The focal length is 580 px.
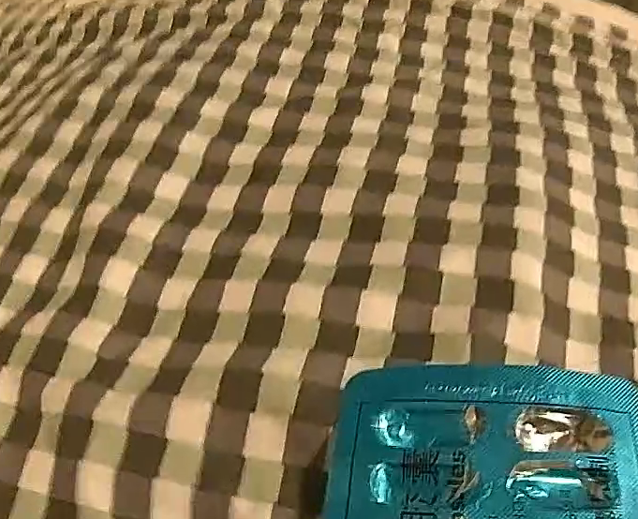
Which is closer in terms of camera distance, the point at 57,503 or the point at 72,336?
the point at 57,503

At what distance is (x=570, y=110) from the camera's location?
0.207 metres

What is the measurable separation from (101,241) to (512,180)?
0.422ft

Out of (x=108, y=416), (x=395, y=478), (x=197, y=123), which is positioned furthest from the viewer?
(x=197, y=123)

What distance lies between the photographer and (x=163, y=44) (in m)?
0.249

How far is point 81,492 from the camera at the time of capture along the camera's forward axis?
113mm

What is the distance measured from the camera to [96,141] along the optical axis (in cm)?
20.3

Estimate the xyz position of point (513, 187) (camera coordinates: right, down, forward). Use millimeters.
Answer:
(60, -24, 174)

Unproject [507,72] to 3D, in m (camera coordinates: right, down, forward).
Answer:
(0.073, -0.080, 0.223)

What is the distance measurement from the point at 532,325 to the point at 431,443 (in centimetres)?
4.8

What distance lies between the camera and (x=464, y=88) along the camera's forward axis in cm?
21.5

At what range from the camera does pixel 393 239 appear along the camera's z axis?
161mm

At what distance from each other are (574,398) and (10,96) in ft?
0.865

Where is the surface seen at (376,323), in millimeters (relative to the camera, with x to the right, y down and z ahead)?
(14, 16, 141)

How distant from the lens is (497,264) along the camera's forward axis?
15.2 centimetres

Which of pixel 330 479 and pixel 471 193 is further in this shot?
pixel 471 193

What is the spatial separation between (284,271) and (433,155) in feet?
0.219

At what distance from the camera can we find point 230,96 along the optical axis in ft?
0.704

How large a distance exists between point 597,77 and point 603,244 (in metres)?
0.105

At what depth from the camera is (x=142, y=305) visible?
151mm

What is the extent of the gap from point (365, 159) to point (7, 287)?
0.391ft

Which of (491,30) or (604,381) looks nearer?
(604,381)

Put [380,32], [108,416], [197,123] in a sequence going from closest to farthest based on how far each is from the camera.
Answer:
[108,416], [197,123], [380,32]
